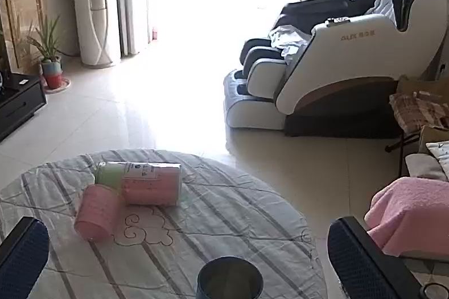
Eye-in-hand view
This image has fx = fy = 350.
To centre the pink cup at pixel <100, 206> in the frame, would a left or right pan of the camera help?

left

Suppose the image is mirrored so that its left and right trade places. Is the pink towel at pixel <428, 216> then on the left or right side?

left

